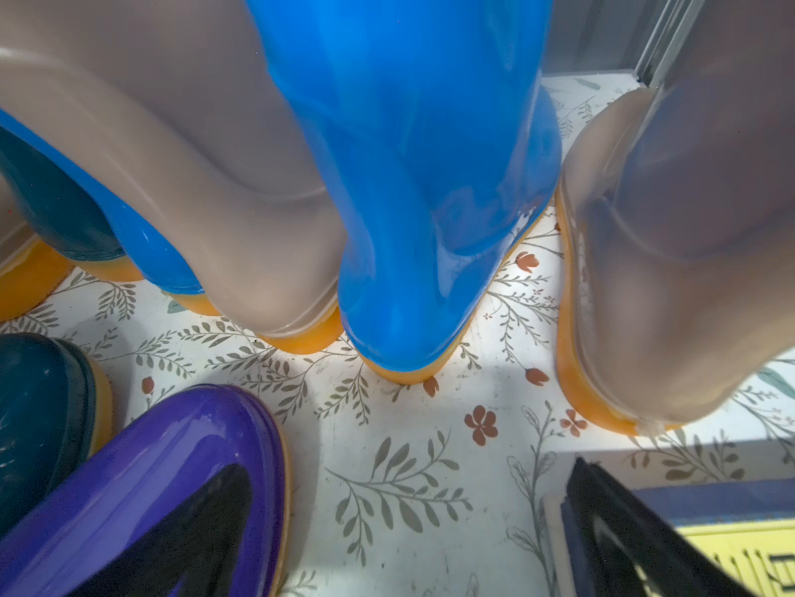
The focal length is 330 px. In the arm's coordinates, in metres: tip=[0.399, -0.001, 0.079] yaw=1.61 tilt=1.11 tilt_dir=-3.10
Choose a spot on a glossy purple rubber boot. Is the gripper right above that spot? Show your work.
Glossy purple rubber boot: pixel (166, 519)
Going straight down, the gripper lands at: (417, 512)
Offset right in the image ≈ -0.054 m
Offset up in the image ≈ -0.011 m
Image right, in the arm's axes = (cos(yaw), sin(yaw)) = (cos(1.61), sin(1.61)) = (-0.039, 0.999)
Image up, in the arm's axes = (-sin(yaw), cos(yaw)) = (-0.999, -0.039)
Move = offset right * image right + offset up * image up = -0.054 * (-0.039, 0.999) + (-0.011) * (-0.999, -0.039) = (0.013, -0.054) m
New position = tip + move = (0.399, -0.001) + (0.013, -0.054) = (0.412, -0.055) m
Distance to move = sqrt(0.013^2 + (-0.054)^2) = 0.056 m
Lined up (within 0.02 m)? 0.056 >= 0.02, so no
